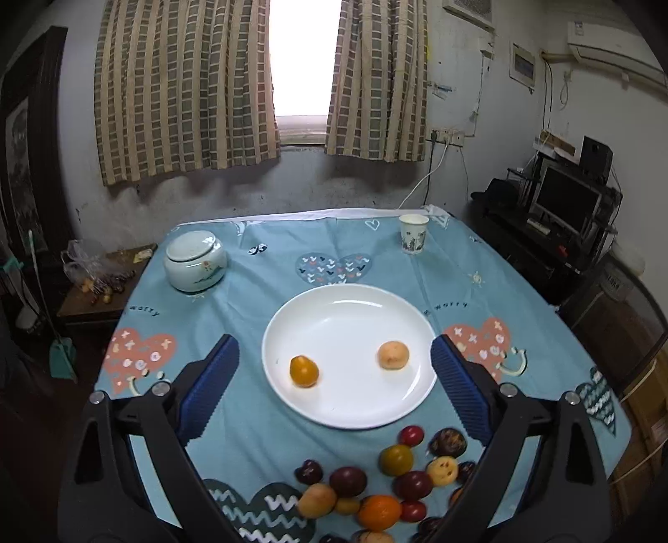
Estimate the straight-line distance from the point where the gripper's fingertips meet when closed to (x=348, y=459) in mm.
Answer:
220

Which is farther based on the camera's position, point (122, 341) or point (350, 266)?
point (350, 266)

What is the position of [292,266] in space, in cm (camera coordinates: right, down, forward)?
(-8.6, 0.3, 54.0)

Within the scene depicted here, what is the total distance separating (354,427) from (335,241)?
0.448m

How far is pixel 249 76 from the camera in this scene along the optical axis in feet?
2.376

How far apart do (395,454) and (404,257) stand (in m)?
0.442

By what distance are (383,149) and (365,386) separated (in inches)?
35.98

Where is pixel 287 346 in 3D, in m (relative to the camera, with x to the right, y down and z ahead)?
(-0.070, 0.121, 0.366)

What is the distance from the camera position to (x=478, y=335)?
393mm

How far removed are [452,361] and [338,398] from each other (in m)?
0.260

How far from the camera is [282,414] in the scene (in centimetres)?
28.1

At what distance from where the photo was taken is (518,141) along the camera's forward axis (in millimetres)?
1159

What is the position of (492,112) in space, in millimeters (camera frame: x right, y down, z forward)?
(899, -858, 1052)

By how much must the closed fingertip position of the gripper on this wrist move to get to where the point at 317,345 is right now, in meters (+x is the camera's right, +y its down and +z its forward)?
(-0.024, 0.087, 0.244)

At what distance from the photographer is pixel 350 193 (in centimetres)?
121.9

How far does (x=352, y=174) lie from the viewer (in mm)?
1167

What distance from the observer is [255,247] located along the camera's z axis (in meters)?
0.587

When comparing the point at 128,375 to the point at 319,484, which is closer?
the point at 319,484

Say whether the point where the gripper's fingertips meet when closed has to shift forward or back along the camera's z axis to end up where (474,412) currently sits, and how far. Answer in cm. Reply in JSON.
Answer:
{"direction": "back", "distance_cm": 6.5}

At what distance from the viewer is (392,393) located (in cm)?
31.0

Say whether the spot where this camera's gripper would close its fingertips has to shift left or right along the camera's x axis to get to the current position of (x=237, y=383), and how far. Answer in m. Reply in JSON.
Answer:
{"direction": "left", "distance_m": 0.132}

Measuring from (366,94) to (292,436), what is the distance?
41.51 inches

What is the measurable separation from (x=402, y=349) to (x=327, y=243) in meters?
0.344

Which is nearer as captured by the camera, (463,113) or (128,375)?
(128,375)

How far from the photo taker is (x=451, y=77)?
3.040ft

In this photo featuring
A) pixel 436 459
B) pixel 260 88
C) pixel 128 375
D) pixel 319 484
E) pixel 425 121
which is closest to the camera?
pixel 319 484

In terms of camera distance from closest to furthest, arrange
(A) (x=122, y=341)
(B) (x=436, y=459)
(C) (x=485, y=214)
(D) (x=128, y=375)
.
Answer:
(B) (x=436, y=459)
(D) (x=128, y=375)
(A) (x=122, y=341)
(C) (x=485, y=214)
